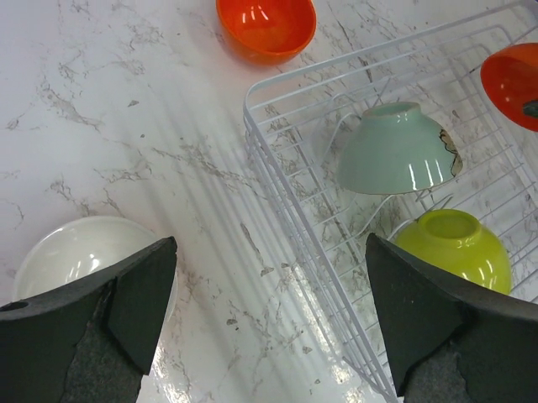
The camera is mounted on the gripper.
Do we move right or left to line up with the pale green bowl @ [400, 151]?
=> right
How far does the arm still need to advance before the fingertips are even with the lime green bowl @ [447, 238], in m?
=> 0.078
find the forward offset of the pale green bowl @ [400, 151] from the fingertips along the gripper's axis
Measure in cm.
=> 13.2
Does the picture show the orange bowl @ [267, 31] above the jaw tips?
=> yes
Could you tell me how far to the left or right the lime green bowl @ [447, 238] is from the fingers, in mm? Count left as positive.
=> -155
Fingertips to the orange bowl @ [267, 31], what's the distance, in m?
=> 0.322
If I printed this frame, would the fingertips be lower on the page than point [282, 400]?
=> no
